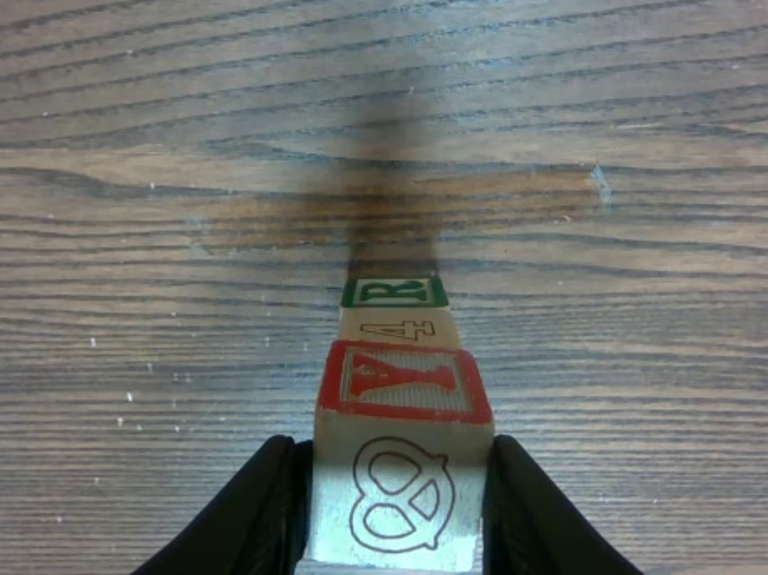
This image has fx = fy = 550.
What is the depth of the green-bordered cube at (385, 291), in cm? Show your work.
Actual size: about 2.9 cm
Opposite edges: (345, 291), (444, 291)
Size in pixels = 444 - 345 = 99 px
Depth = focal length * actual size / size in pixels = 550 * 2.9 / 99 = 16.1 cm
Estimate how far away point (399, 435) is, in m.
0.092
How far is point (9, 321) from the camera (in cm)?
18.1
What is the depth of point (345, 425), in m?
0.093
